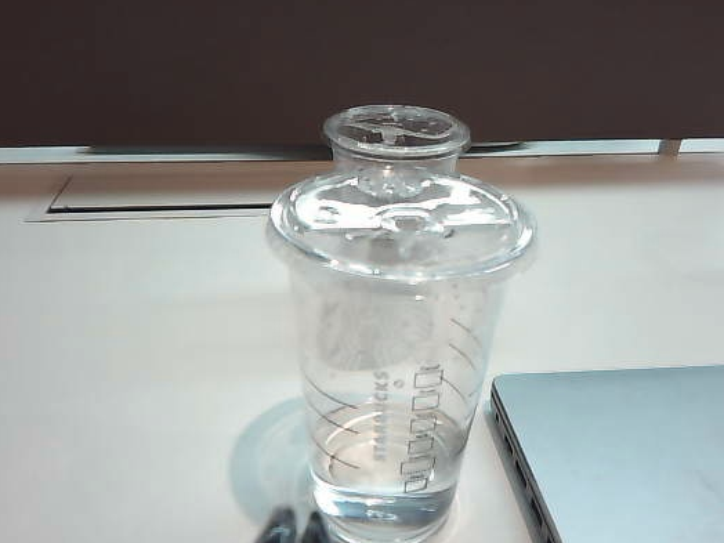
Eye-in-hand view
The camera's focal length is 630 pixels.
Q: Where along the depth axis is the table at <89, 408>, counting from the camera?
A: 35.3 centimetres
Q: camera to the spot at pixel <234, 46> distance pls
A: 66.2 centimetres
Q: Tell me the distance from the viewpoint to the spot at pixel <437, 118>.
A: 43.2 centimetres
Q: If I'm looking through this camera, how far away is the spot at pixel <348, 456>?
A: 24.3 centimetres
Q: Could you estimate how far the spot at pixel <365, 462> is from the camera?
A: 24.2 centimetres
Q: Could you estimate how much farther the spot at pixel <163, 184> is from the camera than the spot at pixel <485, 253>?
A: 47.0 centimetres
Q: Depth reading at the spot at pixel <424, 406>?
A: 22.5 centimetres
